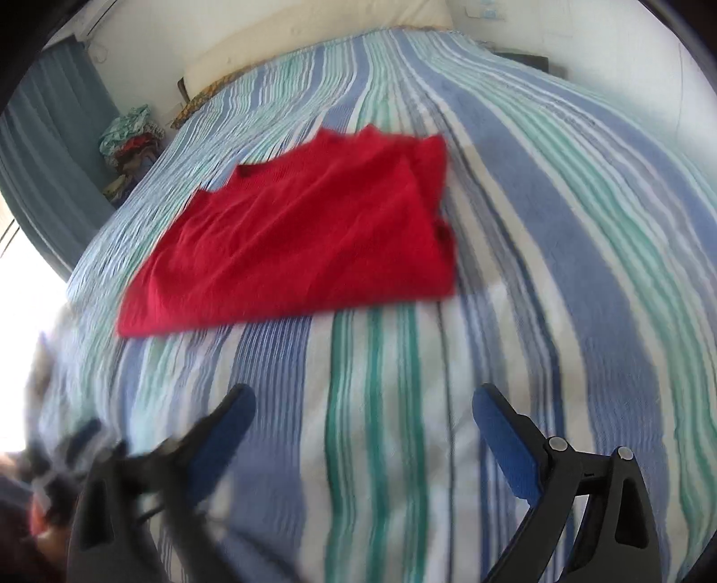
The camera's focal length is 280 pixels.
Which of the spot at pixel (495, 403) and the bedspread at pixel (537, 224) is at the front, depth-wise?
It's the spot at pixel (495, 403).

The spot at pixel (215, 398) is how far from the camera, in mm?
Its depth is about 154mm.

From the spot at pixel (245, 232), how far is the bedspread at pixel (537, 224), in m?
Roughly 0.234m in a straight line.

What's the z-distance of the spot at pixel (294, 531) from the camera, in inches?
The spot at pixel (294, 531) sits about 4.0in away.

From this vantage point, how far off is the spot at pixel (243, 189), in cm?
30.6cm.

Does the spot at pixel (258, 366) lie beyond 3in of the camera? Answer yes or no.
Yes

